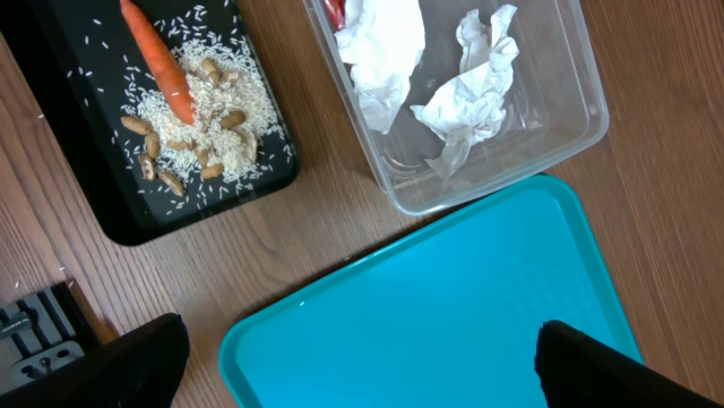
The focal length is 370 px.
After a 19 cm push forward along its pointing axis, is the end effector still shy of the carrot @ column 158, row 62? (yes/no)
yes
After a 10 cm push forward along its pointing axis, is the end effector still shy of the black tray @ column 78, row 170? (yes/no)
yes
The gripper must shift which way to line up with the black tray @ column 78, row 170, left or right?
Measured against the claw, the black tray @ column 78, row 170 lies left.
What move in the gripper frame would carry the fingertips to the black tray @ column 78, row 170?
Measured from the fingertips in gripper coordinates, the black tray @ column 78, row 170 lies 25.3 cm left, 4.2 cm down and 23.1 cm forward.
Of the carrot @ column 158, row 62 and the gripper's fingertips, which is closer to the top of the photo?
The carrot @ column 158, row 62 is closer to the top edge than the gripper's fingertips.
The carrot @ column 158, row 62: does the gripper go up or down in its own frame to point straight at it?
To aim directly at the carrot @ column 158, row 62, the end effector must shift, in its own frame, up.
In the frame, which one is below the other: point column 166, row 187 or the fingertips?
In the frame, the fingertips are below point column 166, row 187.
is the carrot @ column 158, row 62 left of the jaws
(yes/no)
yes
